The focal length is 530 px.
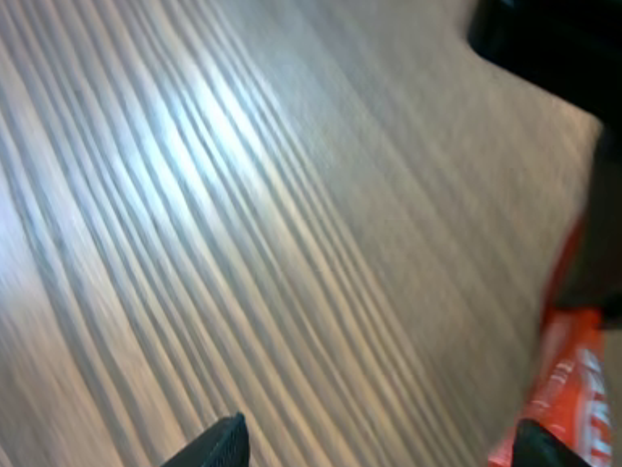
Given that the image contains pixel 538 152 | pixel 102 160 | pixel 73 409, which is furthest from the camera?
pixel 538 152

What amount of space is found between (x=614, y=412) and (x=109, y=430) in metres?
0.210

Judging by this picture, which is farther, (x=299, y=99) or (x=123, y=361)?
(x=299, y=99)

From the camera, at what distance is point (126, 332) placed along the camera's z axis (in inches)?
8.15

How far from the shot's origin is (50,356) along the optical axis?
203mm

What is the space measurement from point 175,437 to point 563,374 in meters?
0.142

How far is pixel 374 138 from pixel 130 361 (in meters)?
0.136

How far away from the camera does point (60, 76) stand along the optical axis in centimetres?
23.0

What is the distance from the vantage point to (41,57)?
231 millimetres

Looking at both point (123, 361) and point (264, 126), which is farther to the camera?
point (264, 126)

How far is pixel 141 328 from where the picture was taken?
208 mm

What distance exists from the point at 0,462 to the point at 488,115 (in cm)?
24.3

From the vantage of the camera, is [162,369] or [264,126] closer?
[162,369]

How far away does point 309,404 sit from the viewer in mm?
206

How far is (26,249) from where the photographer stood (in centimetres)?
21.1

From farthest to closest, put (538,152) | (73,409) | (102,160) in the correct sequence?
(538,152) → (102,160) → (73,409)

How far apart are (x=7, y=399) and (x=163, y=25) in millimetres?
162

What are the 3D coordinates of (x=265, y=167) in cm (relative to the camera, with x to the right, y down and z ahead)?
(-1.8, -2.8, 22.9)

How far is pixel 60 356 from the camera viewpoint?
0.203 metres

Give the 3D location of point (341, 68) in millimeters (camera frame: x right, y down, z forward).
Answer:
(15, -76, 245)

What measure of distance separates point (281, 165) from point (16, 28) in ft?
0.395

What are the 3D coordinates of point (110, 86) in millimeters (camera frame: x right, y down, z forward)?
(-81, -61, 231)

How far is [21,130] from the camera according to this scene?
223mm
